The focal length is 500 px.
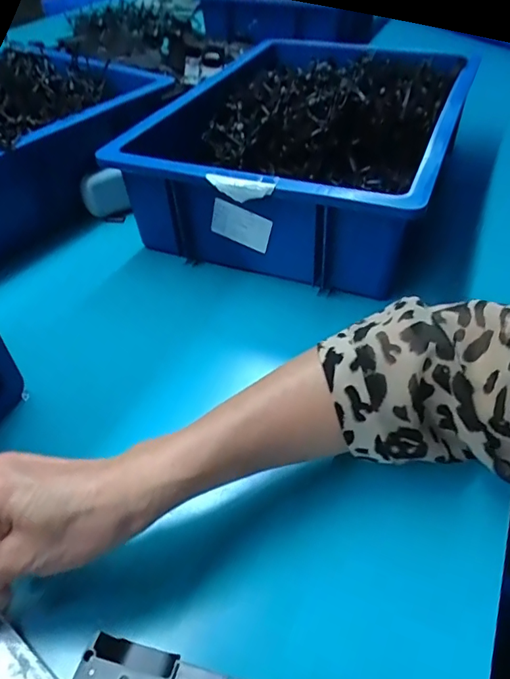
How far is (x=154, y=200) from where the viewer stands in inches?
19.41

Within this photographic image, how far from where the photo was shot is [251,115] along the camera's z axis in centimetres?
60.1

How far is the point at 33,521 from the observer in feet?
0.790

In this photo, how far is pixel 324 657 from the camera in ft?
0.990

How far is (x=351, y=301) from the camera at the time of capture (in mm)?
493

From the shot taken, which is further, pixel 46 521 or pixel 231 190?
pixel 231 190

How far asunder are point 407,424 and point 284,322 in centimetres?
26.7

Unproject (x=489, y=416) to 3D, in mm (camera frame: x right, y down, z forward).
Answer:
(133, 43, 283)

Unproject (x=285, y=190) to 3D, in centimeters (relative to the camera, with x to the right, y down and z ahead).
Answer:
(2.6, -12.5, 41.9)

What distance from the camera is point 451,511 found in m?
0.328

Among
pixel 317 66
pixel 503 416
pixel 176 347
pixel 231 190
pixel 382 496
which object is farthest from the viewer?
pixel 317 66

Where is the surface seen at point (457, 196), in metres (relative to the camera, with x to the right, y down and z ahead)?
(0.361, -0.256, 0.889)

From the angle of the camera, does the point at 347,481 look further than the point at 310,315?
No

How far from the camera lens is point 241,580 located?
319 millimetres

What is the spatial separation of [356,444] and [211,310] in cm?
29.7

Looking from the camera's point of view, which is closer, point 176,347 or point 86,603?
point 86,603

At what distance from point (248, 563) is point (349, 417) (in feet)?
0.397

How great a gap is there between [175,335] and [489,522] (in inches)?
14.83

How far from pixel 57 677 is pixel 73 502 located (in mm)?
104

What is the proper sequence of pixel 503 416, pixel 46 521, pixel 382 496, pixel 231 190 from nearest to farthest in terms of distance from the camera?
1. pixel 46 521
2. pixel 503 416
3. pixel 382 496
4. pixel 231 190

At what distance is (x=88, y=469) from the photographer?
0.866 feet

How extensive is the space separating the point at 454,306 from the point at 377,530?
156 mm

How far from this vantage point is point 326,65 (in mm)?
674
